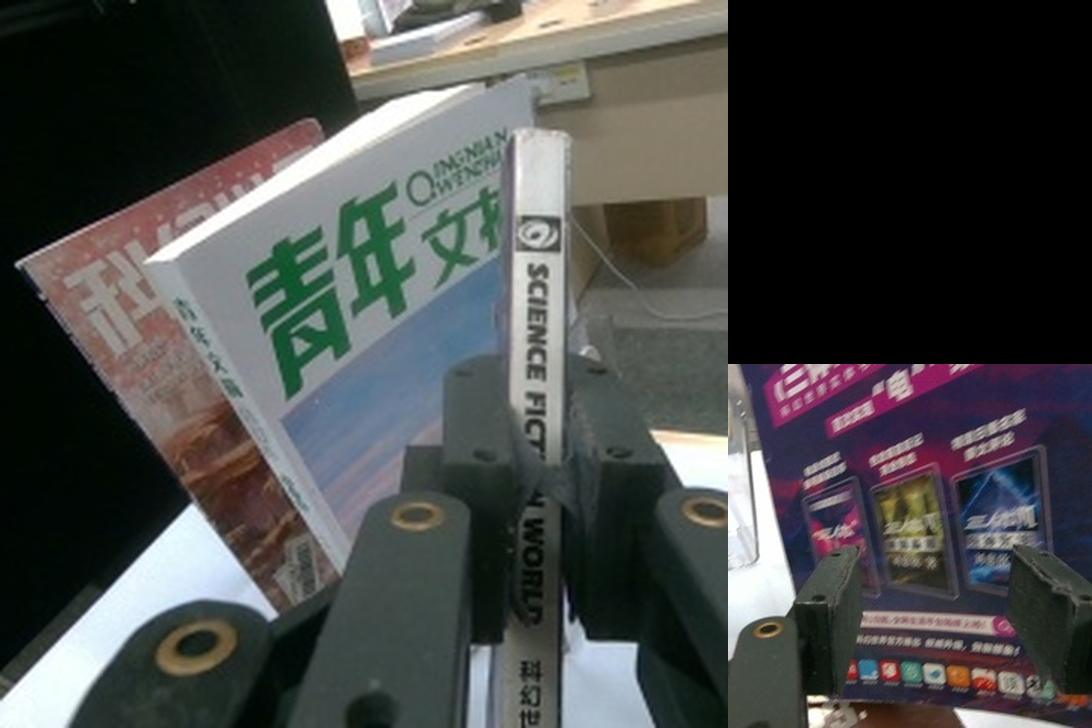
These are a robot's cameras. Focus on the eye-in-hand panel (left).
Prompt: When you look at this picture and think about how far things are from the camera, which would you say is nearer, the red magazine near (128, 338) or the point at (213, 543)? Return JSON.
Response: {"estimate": "red magazine near (128, 338)"}

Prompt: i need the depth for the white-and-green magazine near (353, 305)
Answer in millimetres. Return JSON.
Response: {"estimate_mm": 280}

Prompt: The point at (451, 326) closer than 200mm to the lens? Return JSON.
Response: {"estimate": false}

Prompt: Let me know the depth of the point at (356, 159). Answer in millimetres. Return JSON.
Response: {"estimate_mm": 271}

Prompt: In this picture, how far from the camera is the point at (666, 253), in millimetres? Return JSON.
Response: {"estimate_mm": 1818}

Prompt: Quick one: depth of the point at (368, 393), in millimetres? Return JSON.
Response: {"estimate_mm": 290}

